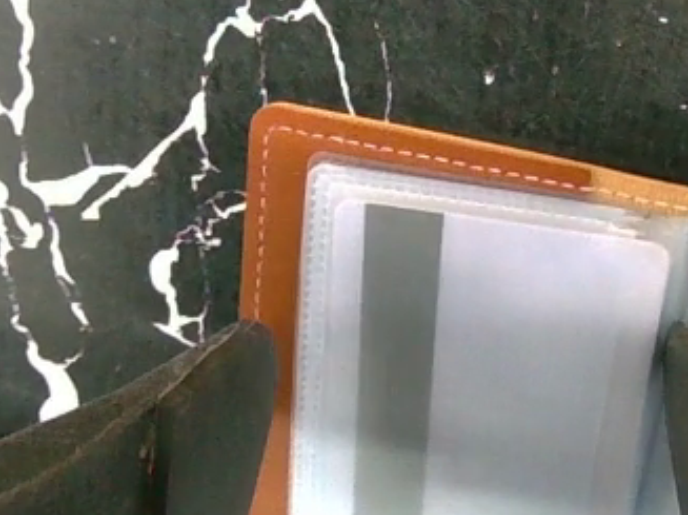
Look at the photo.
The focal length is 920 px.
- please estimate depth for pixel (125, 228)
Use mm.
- 179 millimetres from the camera.
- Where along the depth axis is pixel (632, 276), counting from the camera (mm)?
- Roughly 137 millimetres.
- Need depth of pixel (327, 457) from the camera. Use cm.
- I'd estimate 16.8 centimetres.
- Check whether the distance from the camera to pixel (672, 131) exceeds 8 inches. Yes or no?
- No
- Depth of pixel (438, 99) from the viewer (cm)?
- Roughly 14.7 centimetres.
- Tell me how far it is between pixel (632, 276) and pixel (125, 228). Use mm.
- Best guess: 95 millimetres.
